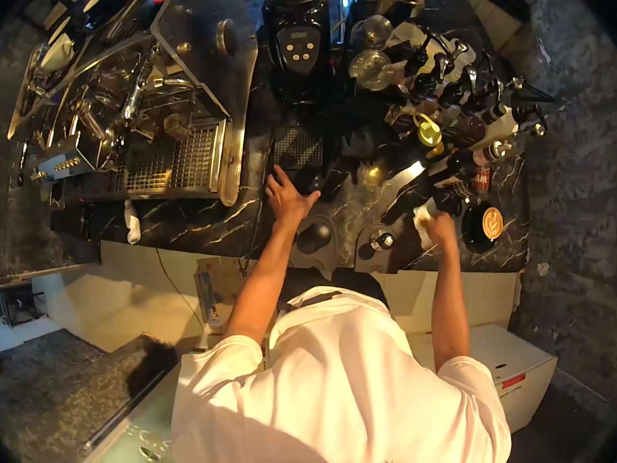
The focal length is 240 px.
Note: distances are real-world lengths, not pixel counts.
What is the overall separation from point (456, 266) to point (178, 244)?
0.758 m

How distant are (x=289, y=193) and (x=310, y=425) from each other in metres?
0.477

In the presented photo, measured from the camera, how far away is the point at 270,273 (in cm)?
45.8

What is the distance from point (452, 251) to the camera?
445mm

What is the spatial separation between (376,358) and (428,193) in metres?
0.532

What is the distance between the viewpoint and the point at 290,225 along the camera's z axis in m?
0.511

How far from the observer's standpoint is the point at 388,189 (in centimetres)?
63.8

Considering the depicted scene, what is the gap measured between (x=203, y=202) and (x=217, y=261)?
0.993m

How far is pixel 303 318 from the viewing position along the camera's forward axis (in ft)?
1.528

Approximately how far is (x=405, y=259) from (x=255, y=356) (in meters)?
0.504

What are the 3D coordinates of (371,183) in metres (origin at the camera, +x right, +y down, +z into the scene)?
(0.176, -0.134, 0.641)

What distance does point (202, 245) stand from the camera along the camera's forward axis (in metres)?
0.658

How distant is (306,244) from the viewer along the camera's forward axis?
24.59 inches

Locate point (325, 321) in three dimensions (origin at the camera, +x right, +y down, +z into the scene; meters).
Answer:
(0.032, 0.169, 0.428)

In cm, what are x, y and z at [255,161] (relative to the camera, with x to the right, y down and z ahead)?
(-15.2, -20.3, 65.4)

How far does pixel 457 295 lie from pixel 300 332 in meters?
0.331

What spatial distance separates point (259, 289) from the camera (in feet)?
1.454

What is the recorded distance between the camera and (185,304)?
1.591m
